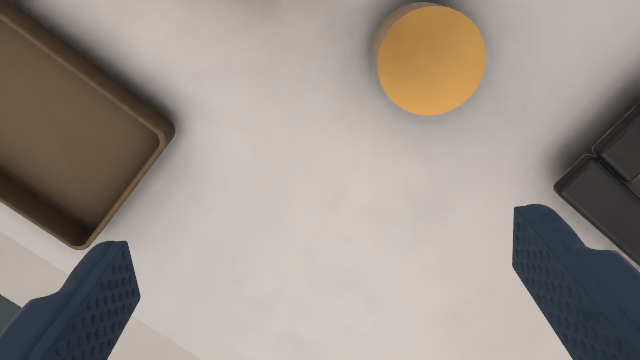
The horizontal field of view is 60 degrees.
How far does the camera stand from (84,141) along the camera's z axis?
312 millimetres

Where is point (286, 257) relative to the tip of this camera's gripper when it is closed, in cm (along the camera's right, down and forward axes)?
(-2.1, 2.6, 17.9)

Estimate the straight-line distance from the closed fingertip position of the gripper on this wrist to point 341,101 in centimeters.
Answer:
15.9

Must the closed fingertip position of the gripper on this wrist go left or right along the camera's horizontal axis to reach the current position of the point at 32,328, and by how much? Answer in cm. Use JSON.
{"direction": "left", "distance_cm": 6.3}

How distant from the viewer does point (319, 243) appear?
33.8 centimetres

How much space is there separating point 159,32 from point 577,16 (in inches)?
8.70

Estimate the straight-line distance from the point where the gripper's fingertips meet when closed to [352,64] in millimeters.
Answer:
162

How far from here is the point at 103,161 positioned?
1.038ft

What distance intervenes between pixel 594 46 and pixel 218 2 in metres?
0.20

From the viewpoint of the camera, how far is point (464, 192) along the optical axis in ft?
1.07

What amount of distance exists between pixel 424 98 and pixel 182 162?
14.3 centimetres

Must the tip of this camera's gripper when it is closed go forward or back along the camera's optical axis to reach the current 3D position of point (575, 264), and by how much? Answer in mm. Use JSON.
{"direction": "back", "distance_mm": 38}

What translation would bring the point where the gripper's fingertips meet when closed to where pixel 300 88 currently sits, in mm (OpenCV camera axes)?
(-11, -72, 142)

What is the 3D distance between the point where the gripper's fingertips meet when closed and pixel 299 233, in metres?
0.17

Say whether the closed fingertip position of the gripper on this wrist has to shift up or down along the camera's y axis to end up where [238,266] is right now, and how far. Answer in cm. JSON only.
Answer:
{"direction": "down", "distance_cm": 3.2}

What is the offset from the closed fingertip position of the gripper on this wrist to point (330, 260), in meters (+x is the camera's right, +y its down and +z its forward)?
(0.006, 0.028, 0.180)

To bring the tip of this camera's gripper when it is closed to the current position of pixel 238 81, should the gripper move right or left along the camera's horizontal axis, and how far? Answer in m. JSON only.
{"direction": "left", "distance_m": 0.045}

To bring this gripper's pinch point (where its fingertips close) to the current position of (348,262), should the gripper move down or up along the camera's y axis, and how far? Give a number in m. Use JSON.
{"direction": "down", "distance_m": 0.030}

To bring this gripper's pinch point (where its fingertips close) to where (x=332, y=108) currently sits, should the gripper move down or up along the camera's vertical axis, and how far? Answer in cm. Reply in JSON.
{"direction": "up", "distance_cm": 6.1}

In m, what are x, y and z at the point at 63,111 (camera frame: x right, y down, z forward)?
(-0.142, -0.038, 0.306)
